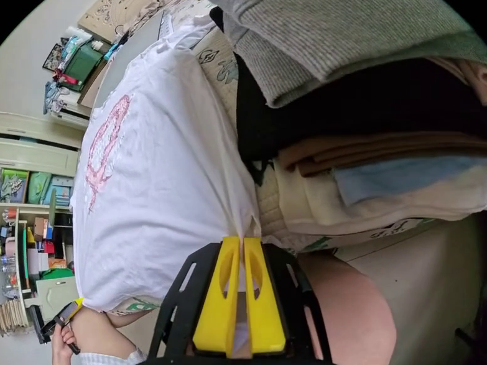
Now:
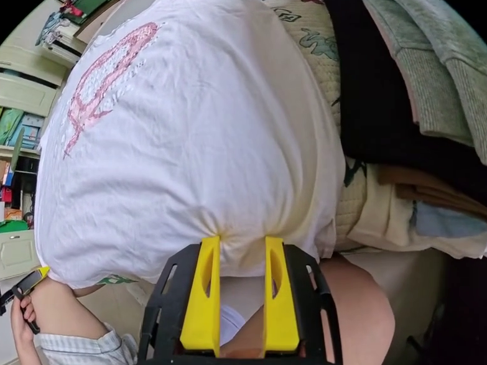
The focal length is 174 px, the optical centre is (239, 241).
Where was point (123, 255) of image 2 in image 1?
[128, 275]
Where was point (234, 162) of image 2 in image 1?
[178, 196]
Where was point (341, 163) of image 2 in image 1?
[243, 170]
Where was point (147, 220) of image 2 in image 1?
[137, 248]
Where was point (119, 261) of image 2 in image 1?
[127, 281]
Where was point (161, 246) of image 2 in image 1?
[146, 265]
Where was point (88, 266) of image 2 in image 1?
[111, 290]
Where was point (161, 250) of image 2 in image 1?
[147, 268]
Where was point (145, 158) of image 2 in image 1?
[132, 206]
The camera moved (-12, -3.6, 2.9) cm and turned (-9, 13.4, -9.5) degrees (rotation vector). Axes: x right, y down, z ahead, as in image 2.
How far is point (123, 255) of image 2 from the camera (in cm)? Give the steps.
In image 1: (128, 275)
Lens distortion: too large to triangulate
Depth ≈ 21.3 cm
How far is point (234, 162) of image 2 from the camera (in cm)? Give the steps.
In image 1: (178, 196)
Lens distortion: small
With the camera's turn undone = (178, 196) rotated by (9, -13.4, 9.5) degrees = (134, 142)
Parallax in x = 134 - 234 = -100 px
Pixels from centre = 134 - 239 = -105 px
Depth = (focal length × move right - pixels from centre × move ahead) / parallax = (174 × (-12) - (-105) × 2.9) / (-100) = (-2088 - (-304.5)) / (-100) = -1783.5 / (-100) = 17.8 cm
